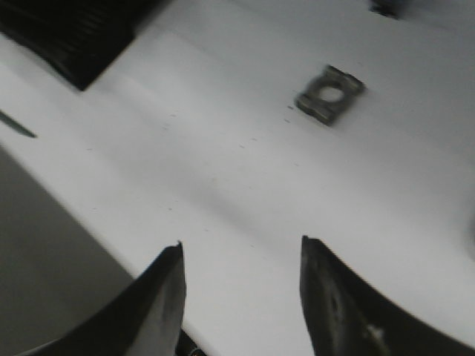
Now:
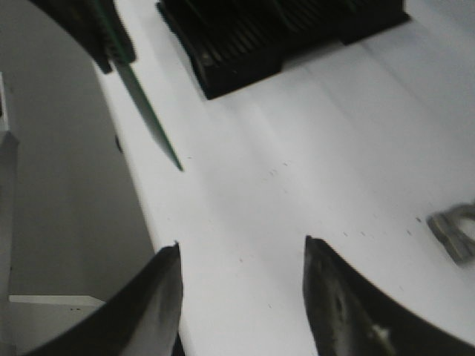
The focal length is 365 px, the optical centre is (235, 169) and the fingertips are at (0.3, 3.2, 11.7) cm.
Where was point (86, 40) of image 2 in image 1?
out of view
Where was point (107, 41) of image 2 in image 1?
out of view
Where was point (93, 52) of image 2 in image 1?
out of view
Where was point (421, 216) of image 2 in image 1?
[290, 103]
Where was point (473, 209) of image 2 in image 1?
[326, 78]
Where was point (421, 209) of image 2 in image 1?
[290, 97]
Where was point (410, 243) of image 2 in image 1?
[290, 128]
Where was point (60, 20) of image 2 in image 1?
out of view
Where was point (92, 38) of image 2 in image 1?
out of view
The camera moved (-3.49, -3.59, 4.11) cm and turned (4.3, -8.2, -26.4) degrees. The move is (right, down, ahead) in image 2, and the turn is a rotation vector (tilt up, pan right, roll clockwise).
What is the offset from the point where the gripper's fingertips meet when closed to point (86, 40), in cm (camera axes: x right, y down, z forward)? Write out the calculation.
In image 1: out of view, so can't triangulate
Depth ≈ 14.4 cm
Right of the camera = (x − centre x) × depth ÷ focal length = (86 − 235) × 14.4 ÷ 365 = -5.9 cm
Down from the camera = (y − centre y) × depth ÷ focal length = (40 − 169) × 14.4 ÷ 365 = -5.1 cm
Offset = (right, down, depth) − fingertips = (-5.9, -5.1, 14.4) − (0.3, 3.2, 11.7) = (-6.2, -8.3, 2.7) cm
Between the fingers? no
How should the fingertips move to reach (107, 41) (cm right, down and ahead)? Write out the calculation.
In image 1: out of view, so can't triangulate
Depth ≈ 14.6 cm
Right of the camera = (x − centre x) × depth ÷ focal length = (107 − 235) × 14.6 ÷ 365 = -5.1 cm
Down from the camera = (y − centre y) × depth ÷ focal length = (41 − 169) × 14.6 ÷ 365 = -5.1 cm
Offset = (right, down, depth) − fingertips = (-5.1, -5.1, 14.6) − (0.3, 3.2, 11.7) = (-5.4, -8.3, 2.9) cm
Between the fingers? no
